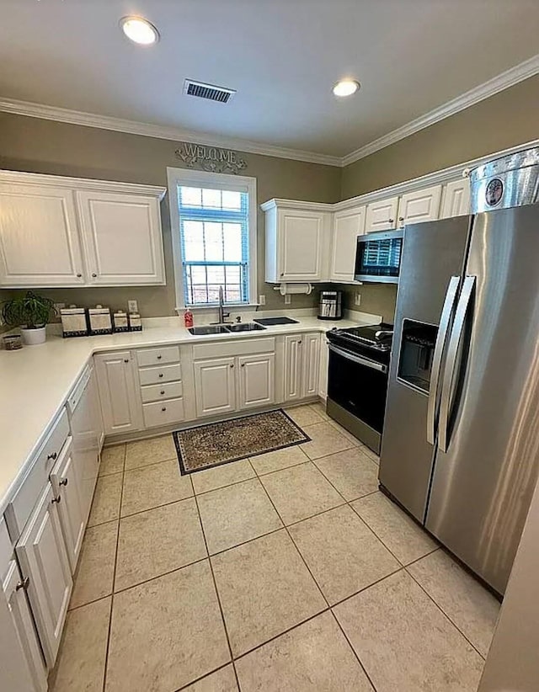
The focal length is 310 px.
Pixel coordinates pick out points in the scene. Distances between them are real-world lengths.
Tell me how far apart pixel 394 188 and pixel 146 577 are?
3.17m

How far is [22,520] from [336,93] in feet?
9.89

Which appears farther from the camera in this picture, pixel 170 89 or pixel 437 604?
pixel 170 89

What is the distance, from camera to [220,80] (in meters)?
2.12

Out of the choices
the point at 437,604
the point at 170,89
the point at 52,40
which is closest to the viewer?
the point at 437,604

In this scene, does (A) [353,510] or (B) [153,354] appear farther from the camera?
(B) [153,354]

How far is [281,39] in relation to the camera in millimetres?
1748

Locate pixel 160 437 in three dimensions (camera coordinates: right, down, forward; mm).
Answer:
(-1014, 850, 2896)

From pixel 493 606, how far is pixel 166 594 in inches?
61.4

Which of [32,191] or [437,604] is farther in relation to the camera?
[32,191]

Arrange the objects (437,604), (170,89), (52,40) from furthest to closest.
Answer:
(170,89), (52,40), (437,604)

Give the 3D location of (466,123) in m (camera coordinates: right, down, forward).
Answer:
(1.50, -1.70, 2.37)

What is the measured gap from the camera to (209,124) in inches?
108

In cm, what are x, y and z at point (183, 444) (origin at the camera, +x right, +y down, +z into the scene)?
(-77, 88, 277)

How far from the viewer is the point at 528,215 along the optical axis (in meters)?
1.22

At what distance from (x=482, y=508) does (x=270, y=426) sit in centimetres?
187

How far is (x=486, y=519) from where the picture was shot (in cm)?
147

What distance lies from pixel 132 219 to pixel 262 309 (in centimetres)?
162

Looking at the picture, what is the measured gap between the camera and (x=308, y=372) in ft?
11.0

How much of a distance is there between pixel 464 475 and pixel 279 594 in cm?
109

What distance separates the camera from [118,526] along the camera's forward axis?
1.91 metres

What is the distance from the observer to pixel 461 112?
2385 millimetres

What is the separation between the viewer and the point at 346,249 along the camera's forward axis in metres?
3.25
